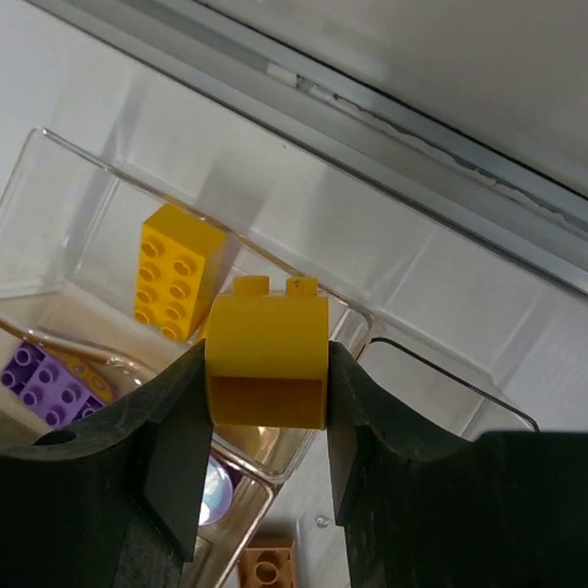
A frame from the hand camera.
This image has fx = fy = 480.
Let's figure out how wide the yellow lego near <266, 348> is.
3.3 centimeters.
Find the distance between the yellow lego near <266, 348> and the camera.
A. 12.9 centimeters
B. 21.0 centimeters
A.
